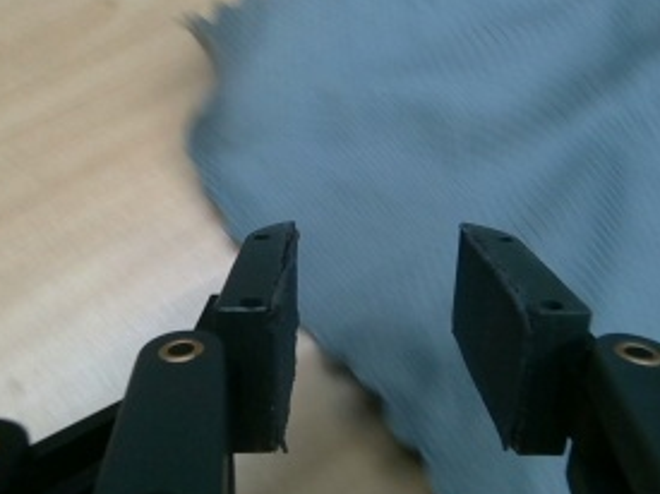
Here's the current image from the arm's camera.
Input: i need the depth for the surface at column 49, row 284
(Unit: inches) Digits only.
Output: 5.3
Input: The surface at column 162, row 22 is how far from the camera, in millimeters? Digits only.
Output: 177
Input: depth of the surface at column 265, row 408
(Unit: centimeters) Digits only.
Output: 7.5
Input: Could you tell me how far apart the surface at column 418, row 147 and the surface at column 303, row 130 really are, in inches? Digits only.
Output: 1.4
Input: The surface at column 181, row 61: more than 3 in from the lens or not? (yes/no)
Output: Yes
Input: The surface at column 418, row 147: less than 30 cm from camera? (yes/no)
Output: Yes
